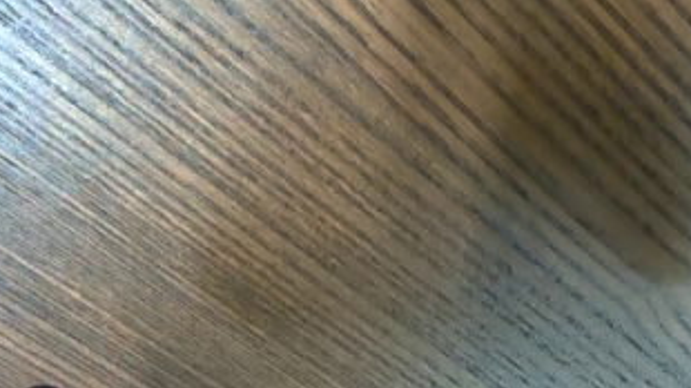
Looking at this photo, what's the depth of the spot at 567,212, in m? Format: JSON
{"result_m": 0.105}
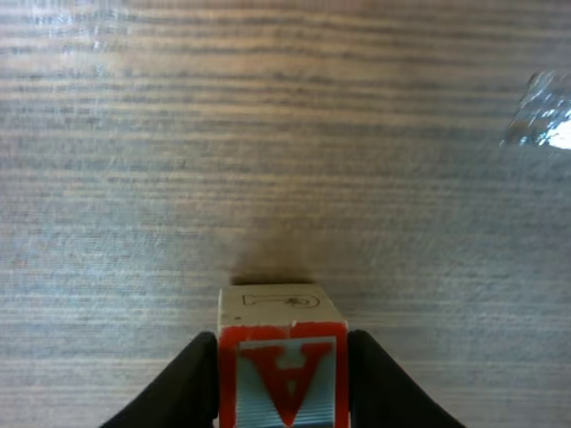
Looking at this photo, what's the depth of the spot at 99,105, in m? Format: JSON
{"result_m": 0.096}
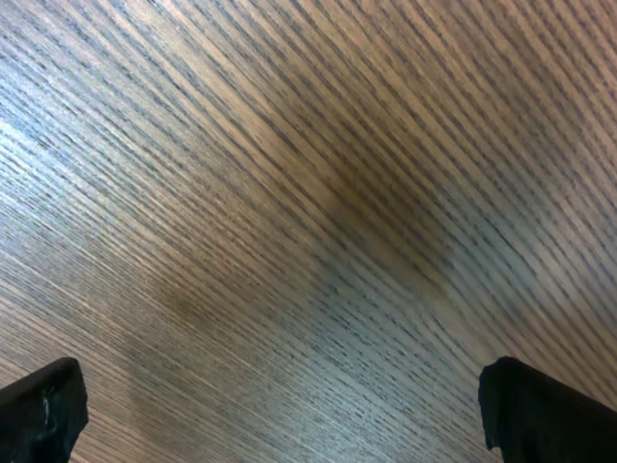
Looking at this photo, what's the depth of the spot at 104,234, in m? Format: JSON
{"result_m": 0.104}
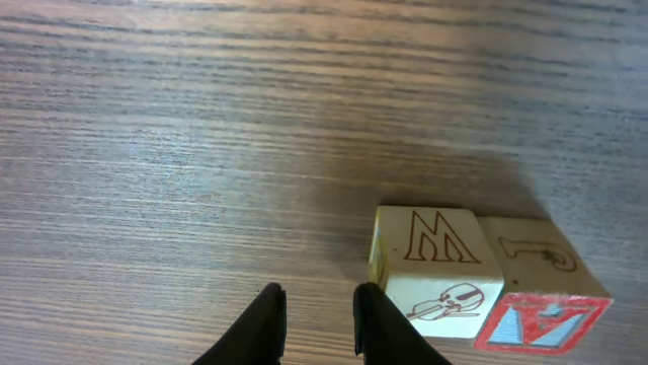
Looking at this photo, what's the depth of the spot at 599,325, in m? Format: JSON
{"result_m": 0.139}
